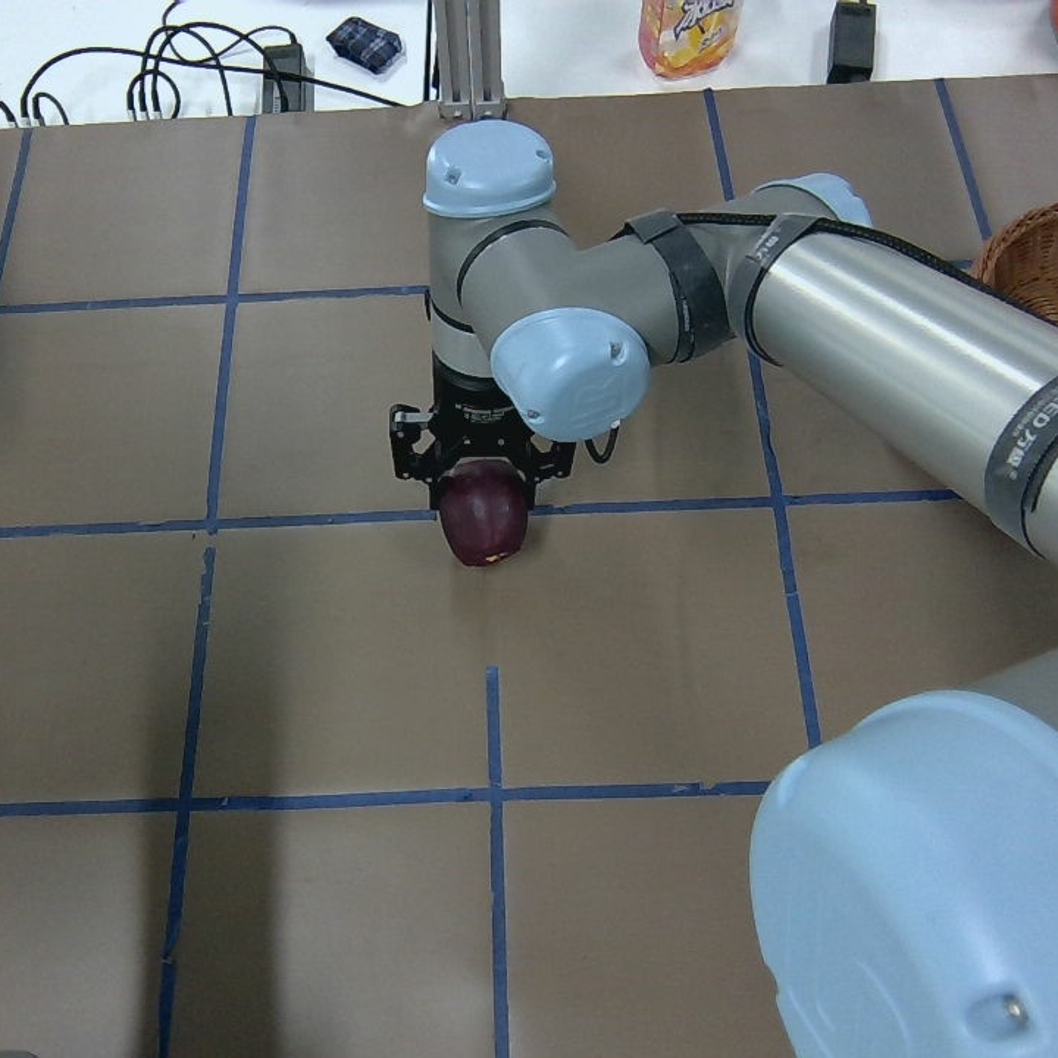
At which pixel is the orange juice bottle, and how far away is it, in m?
(676, 37), 1.153 m
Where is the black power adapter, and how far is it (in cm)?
(853, 24), 117.7 cm
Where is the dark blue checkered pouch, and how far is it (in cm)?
(357, 41), 121.8 cm
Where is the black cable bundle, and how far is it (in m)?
(172, 38), 1.201 m
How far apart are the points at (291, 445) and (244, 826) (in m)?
0.333
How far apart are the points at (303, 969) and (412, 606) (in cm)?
28.7
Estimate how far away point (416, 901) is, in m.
0.758
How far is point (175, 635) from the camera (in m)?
0.858
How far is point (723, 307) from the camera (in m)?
0.555
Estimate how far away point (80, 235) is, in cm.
103.8
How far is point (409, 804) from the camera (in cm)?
78.5
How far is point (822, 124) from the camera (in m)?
1.042
